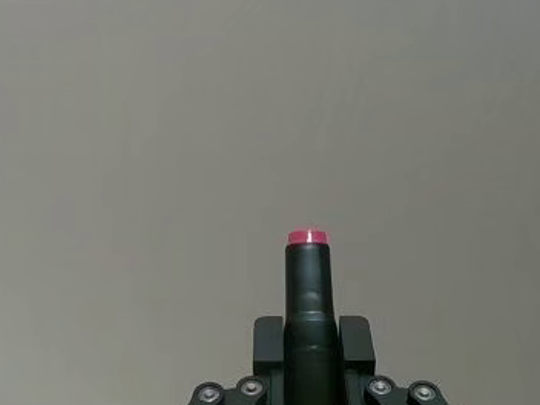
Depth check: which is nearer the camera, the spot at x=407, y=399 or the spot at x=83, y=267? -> spot at x=407, y=399
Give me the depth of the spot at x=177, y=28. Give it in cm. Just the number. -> 30.2
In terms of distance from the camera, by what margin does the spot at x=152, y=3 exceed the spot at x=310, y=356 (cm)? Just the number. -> 14.2
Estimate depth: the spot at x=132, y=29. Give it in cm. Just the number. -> 31.0
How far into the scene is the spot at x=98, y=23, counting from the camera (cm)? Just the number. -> 31.6
